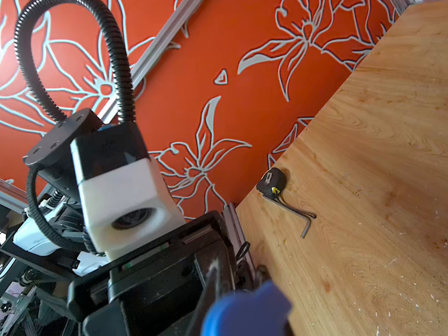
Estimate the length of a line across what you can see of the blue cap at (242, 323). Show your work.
Physical size ≈ 2.2 cm
Edge pixels: (203, 323), (285, 323)
Apparent size = 285 - 203 = 82 px
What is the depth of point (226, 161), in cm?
73.1
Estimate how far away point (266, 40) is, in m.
0.658
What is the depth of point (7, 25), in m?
0.524
